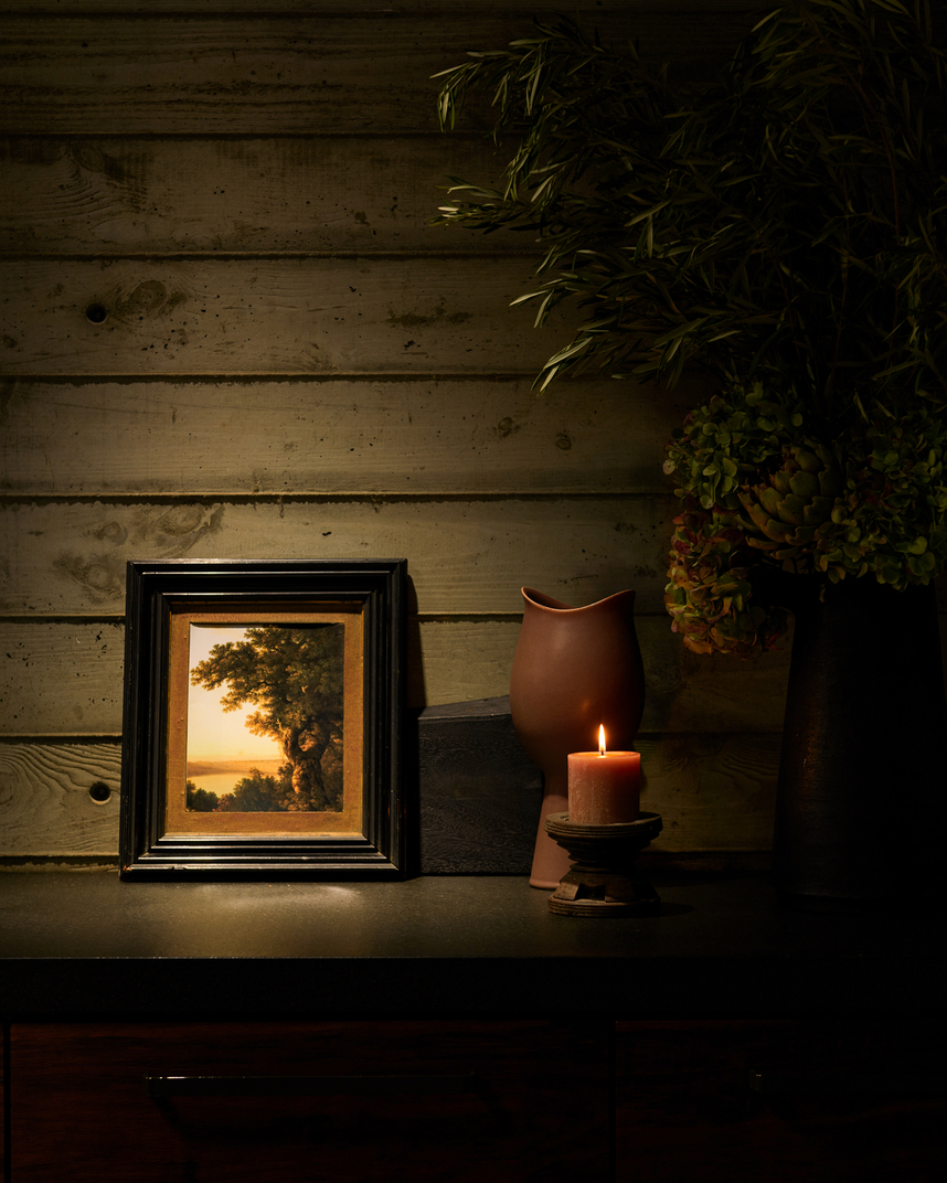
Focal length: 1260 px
Estimate how far the dark wooden box at x=475, y=791 lies from the landscape painting at x=264, y=720 in the physical scene. Roughly is fine. 23 cm.
Is the pillar candle at x=604, y=786 farther from the camera than the dark wooden box at x=475, y=791? Nope.
Is the landscape painting at x=264, y=720 set back farther from the camera than the wooden candle holder at x=604, y=867? Yep.
Quick one: depth of the terracotta pitcher at x=572, y=696? Roughly is fine. 121 cm.
What's the depth of point x=704, y=990 in this frame? Roughly is fine. 99 cm.
Is point x=721, y=537 nearer the camera than point x=209, y=244, or is it the reverse? Point x=721, y=537.
